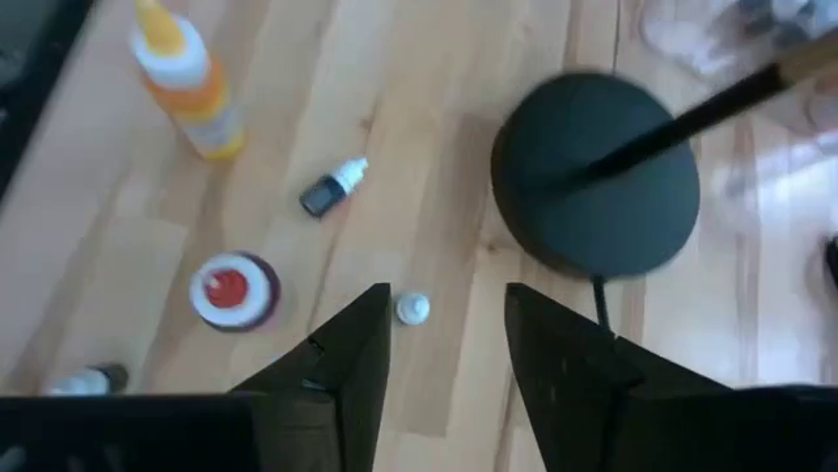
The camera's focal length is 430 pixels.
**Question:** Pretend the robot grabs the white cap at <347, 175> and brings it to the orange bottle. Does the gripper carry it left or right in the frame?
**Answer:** Left.

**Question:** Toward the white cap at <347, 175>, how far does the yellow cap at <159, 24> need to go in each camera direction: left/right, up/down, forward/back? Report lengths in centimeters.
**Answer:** Right: 6 centimetres, down: 5 centimetres, forward: 10 centimetres.

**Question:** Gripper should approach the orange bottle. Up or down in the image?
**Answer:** Up.

